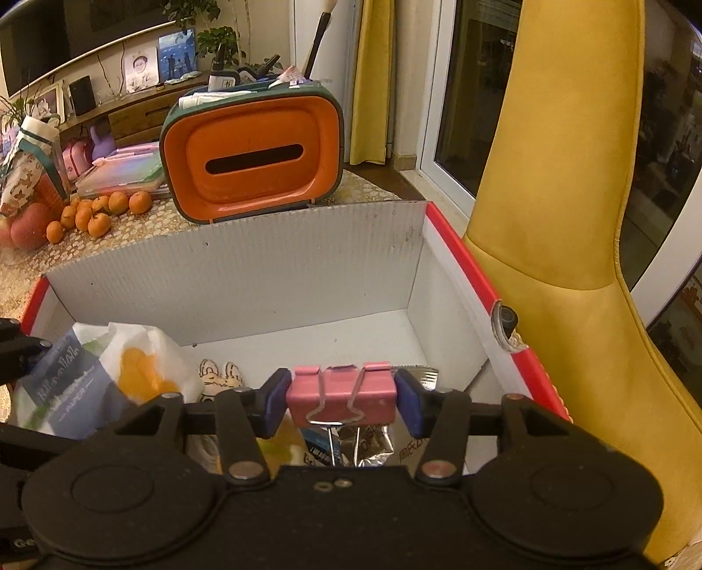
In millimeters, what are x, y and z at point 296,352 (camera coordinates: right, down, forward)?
(-36, 41, 246)

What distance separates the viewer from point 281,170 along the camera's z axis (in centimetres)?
31.9

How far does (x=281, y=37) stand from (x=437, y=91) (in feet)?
2.68

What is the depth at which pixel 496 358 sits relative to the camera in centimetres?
14.3

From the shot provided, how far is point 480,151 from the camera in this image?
1414mm

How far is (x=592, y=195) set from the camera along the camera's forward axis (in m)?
0.22

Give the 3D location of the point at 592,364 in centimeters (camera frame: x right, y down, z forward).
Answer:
(25.0, 6.6, 25.5)

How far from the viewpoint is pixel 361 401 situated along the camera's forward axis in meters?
0.12

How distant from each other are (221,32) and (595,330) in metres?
1.74

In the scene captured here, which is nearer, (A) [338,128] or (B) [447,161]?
(A) [338,128]

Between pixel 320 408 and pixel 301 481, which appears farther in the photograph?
pixel 320 408

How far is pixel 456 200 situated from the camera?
4.058ft

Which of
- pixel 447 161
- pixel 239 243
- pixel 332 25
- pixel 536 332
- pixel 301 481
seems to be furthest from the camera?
pixel 447 161

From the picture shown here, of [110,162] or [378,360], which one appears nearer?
[378,360]

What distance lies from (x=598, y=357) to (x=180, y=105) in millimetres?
505

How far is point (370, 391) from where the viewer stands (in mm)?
120

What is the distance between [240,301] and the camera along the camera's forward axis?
0.22m

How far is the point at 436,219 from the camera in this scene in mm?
191

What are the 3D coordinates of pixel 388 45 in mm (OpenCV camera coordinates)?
(182, -1027, 1021)

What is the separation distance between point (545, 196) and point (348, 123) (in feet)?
4.19

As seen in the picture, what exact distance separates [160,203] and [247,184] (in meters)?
0.18

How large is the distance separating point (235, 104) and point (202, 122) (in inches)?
1.38

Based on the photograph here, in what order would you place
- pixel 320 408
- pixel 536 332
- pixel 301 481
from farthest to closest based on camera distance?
pixel 536 332
pixel 320 408
pixel 301 481
